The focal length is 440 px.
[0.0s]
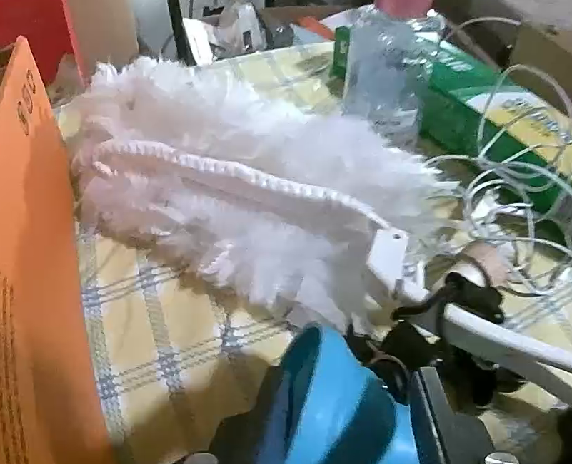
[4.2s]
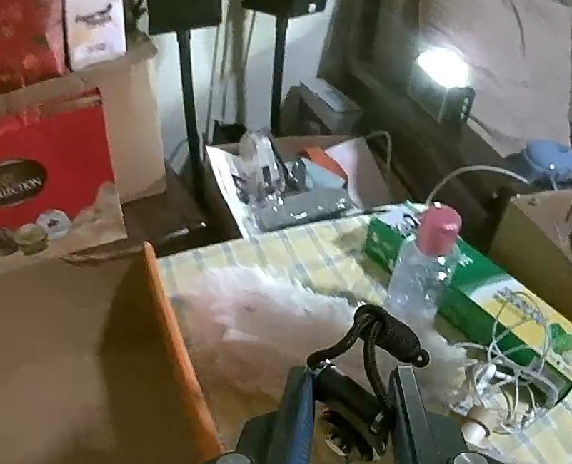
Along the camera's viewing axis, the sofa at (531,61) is 96.4 centimetres out.
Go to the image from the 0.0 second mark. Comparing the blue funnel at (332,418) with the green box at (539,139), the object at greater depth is the green box.
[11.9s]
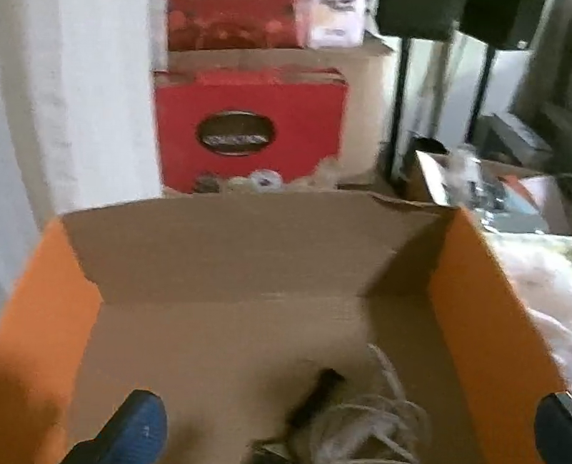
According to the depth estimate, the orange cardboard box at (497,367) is 23.5 centimetres from the camera.
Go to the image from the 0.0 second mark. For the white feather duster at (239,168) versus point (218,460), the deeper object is the white feather duster at (239,168).
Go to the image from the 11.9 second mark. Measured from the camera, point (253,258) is 33.3 centimetres away.
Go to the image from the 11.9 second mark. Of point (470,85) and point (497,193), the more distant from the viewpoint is point (470,85).
